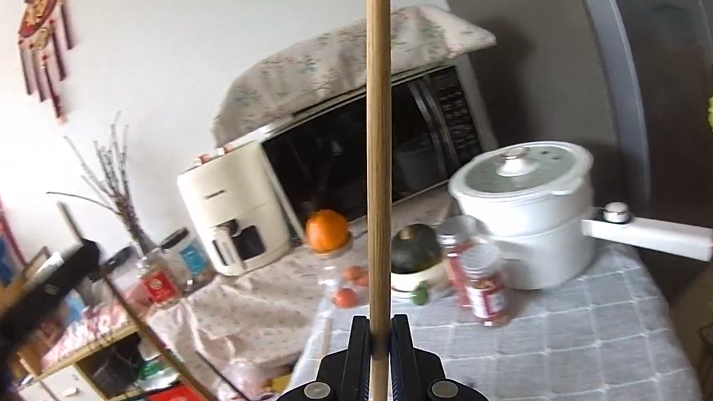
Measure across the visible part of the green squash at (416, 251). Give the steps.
True size ≈ 8.6 cm
Endpoints: (416, 224), (416, 272)
Size in pixels = 272 - 224 = 48 px
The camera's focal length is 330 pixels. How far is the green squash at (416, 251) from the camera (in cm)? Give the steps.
Depth = focal length * true size / size in pixels = 330 * 8.6 / 48 = 59.1 cm
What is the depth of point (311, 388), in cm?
8.2
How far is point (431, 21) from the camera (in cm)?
55.6
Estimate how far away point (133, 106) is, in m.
0.776
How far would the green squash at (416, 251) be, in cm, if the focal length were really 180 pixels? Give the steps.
Depth = focal length * true size / size in pixels = 180 * 8.6 / 48 = 32.2 cm
